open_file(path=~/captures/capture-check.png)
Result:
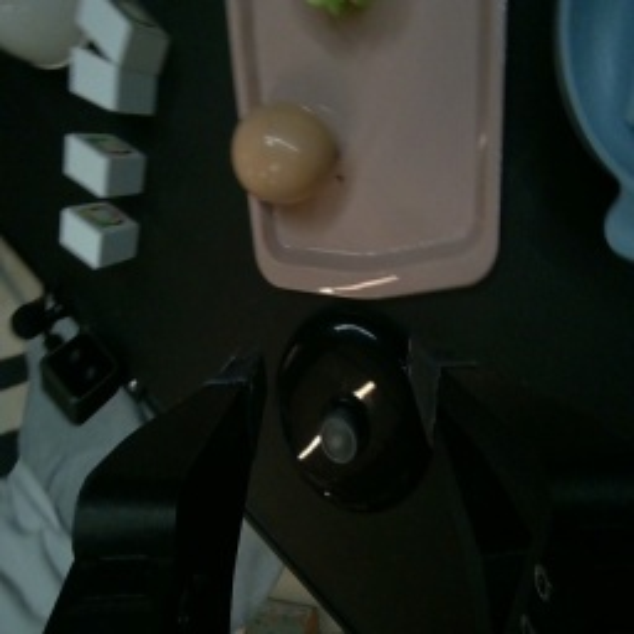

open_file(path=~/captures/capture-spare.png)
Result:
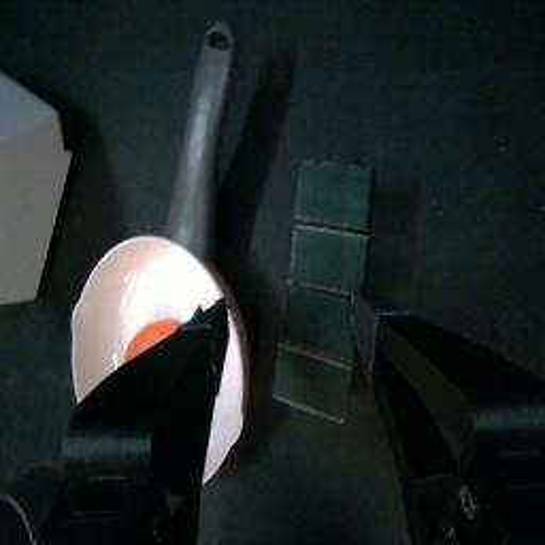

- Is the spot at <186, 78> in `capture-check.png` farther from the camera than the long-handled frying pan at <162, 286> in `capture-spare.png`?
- Yes
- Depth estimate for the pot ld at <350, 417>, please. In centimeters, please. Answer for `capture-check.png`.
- About 25.5 cm
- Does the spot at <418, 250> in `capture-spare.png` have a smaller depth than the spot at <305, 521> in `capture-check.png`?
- Yes
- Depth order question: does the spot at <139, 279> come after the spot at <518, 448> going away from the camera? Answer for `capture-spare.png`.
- Yes
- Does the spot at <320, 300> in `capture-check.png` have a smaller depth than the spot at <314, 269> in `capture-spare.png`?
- No
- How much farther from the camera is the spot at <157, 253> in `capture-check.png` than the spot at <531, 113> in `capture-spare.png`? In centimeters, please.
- 16.0 cm
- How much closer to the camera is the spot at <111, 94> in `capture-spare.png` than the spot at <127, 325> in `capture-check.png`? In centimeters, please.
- 11.2 cm
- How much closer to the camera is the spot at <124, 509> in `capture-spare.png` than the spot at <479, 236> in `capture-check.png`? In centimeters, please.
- 15.1 cm
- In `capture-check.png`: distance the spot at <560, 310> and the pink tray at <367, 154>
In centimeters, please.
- About 13.2 cm
